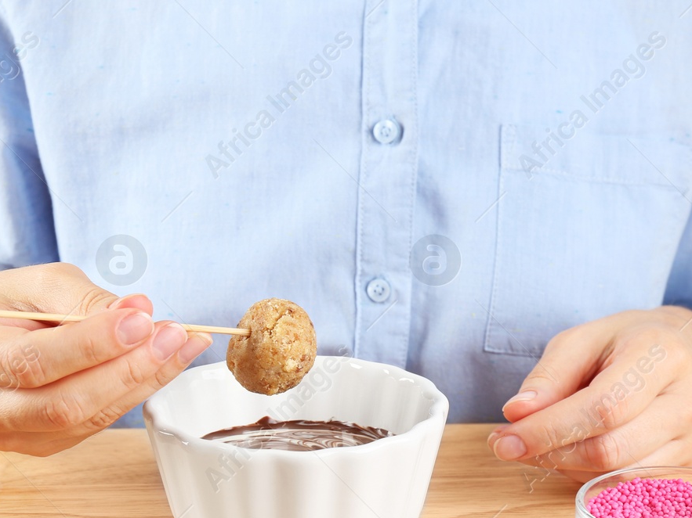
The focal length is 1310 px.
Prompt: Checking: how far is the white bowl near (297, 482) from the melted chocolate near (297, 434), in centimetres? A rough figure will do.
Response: 9 centimetres

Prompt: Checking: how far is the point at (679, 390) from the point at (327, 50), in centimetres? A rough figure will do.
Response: 26 centimetres

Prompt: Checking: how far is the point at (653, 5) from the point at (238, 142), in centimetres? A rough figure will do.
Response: 24 centimetres

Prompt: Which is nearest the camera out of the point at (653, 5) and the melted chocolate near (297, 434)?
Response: The melted chocolate near (297, 434)

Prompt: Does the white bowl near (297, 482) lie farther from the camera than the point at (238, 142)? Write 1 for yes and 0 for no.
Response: 0

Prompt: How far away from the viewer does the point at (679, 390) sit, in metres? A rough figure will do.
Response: 0.64 metres

